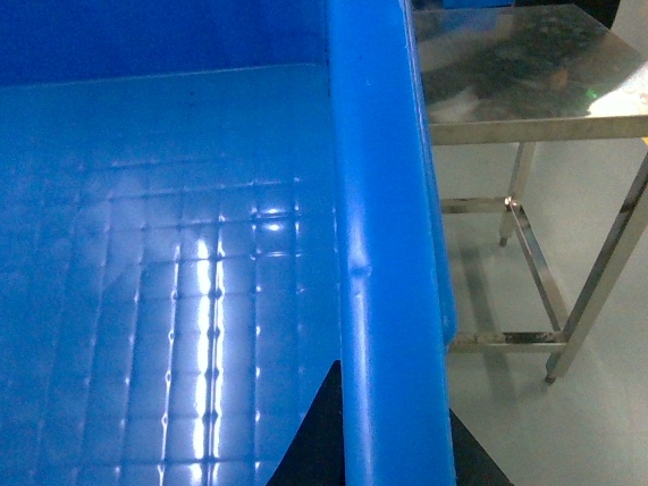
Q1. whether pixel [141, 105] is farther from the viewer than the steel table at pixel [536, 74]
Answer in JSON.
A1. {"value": false}

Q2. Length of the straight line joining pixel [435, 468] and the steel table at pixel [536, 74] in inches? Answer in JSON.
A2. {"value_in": 36.2}

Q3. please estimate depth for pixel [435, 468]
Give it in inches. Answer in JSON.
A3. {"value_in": 2.4}

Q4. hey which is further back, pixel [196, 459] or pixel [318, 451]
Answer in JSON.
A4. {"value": "pixel [196, 459]"}

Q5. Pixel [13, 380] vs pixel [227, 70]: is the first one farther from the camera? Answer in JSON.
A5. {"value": false}

